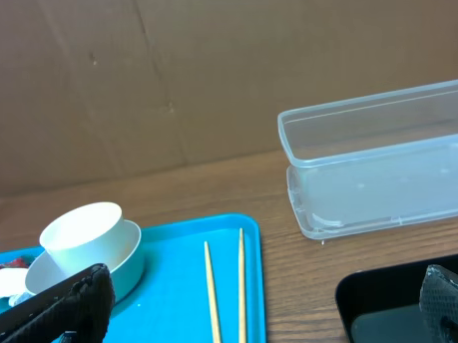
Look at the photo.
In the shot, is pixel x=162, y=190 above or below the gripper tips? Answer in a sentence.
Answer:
In the shot, pixel x=162, y=190 is above the gripper tips.
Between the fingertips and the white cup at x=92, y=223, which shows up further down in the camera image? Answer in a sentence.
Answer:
The fingertips are further down in the camera image.
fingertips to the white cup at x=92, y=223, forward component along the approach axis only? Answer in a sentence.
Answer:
The remaining forward travel before the fingers are even with the white cup at x=92, y=223 is 217 mm.
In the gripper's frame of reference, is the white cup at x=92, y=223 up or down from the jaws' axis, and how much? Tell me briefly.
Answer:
You'd move 134 mm down.
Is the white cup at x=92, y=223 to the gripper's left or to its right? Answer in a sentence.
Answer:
To grasp the white cup at x=92, y=223, the jaws have to slide left.
